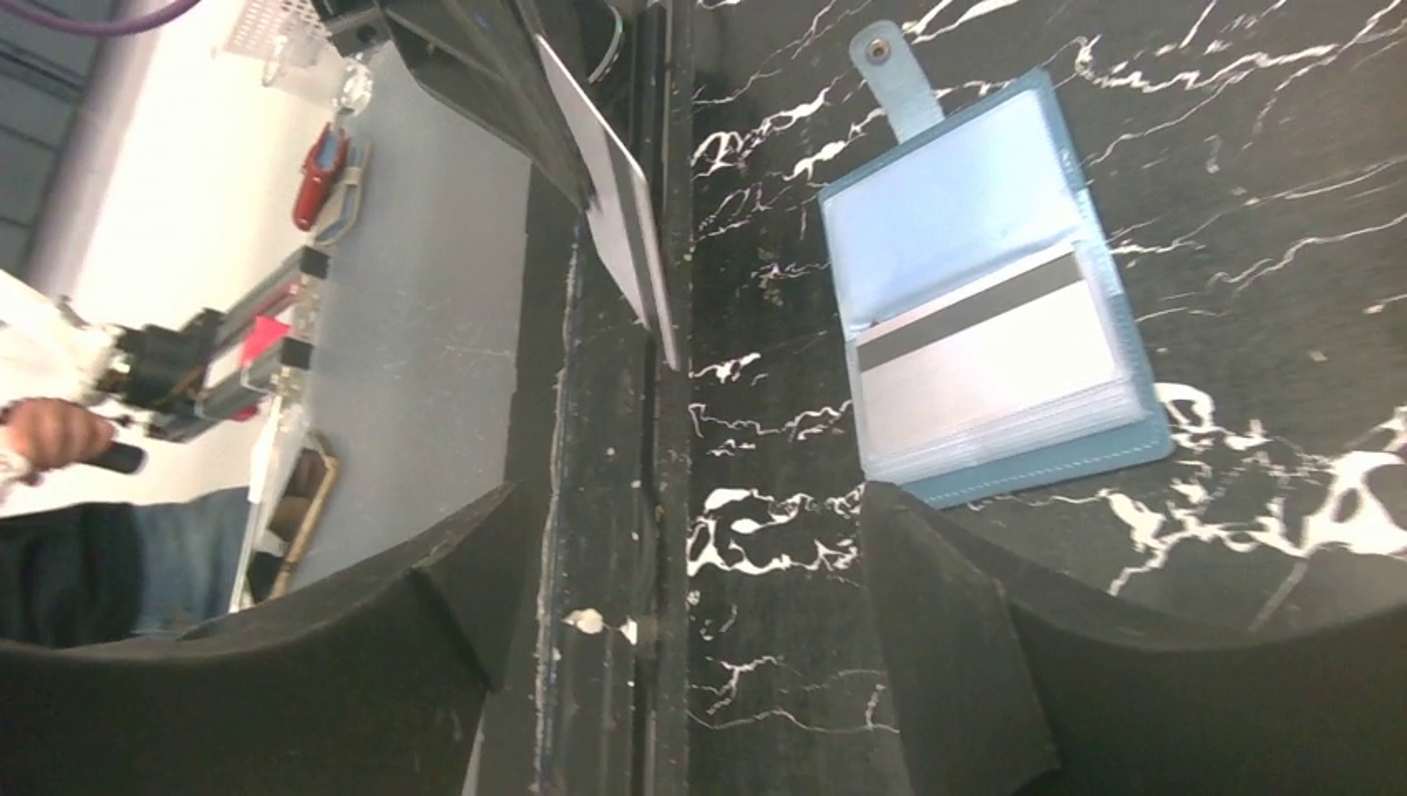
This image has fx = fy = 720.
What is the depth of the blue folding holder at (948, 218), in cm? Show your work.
Actual span ≈ 10.2 cm
Edge pixels: (835, 281), (1101, 224)
Span in the image = √((1101 − 835)² + (281 − 224)²) = 272 px
Depth = focal length × actual span ÷ span in the image = 720 × 10.2 ÷ 272 = 27.0 cm
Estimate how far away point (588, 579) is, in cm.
38.7
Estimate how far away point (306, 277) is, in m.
0.797
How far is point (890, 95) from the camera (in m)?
0.309
